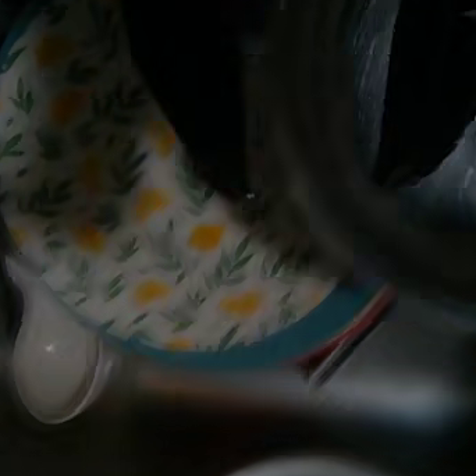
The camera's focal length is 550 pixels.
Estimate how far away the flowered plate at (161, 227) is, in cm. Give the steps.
True span ≈ 19.8 cm
Endpoints: (4, 44), (277, 362)
Span in the image = √((277 − 4)² + (362 − 44)²) = 419 px
Depth = focal length × true span / span in the image = 550 × 19.8 / 419 = 26.0 cm
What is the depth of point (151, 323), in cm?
29.0
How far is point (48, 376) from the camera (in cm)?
32.9
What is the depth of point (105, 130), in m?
0.25
